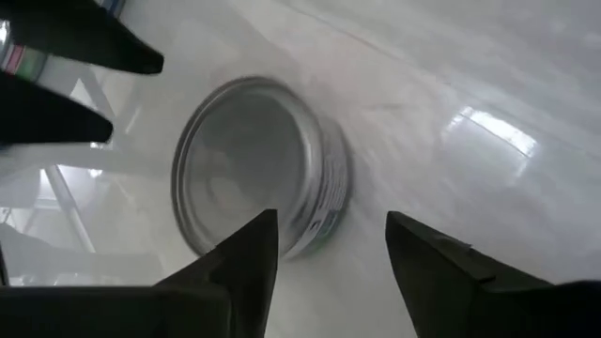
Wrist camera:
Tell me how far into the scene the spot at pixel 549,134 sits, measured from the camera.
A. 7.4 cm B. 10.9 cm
B.

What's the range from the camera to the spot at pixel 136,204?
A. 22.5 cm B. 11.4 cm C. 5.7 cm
A.

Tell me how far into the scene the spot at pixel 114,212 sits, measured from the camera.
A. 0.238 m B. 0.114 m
A.

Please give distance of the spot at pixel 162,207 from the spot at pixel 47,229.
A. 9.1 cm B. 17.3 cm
B.

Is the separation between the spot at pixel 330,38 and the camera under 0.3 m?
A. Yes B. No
A.

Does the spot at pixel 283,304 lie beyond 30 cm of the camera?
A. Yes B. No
B.

